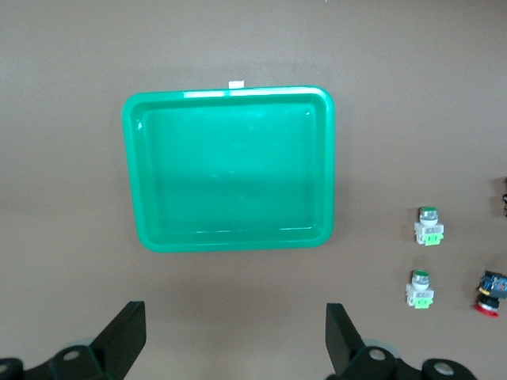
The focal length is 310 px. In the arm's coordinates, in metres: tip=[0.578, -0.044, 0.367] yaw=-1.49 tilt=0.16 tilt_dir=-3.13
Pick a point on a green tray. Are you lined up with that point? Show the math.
Green tray: pixel (230, 93)
Where the gripper would land: (252, 176)
Offset right in the picture ≈ -0.029 m
Offset up in the picture ≈ 0.135 m
Picture right, in the arm's axes = (cos(yaw), sin(yaw)) = (cos(-1.49), sin(-1.49)) = (0.081, -0.997)
Picture up, in the arm's axes = (-sin(yaw), cos(yaw)) = (0.997, 0.081)
Move = offset right × picture right + offset up × picture up = -0.029 × (0.081, -0.997) + 0.135 × (0.997, 0.081) = (0.132, 0.040) m
Target = tip + move = (0.578, -0.044) + (0.132, 0.040) = (0.710, -0.004) m
Length of the move = √(0.132² + 0.040²) = 0.138 m
Lined up (within 0.02 m)? 0.138 ≥ 0.02, so no
